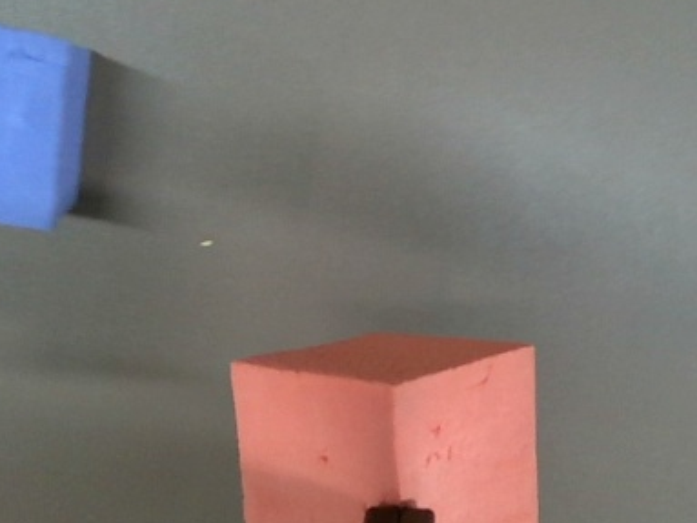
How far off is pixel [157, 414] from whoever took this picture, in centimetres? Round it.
32 centimetres
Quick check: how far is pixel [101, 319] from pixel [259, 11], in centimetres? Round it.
14 centimetres
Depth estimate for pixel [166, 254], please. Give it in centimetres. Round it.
31 centimetres
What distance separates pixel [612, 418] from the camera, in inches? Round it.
15 inches
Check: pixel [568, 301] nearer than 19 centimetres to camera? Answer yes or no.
No
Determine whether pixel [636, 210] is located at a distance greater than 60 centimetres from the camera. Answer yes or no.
No
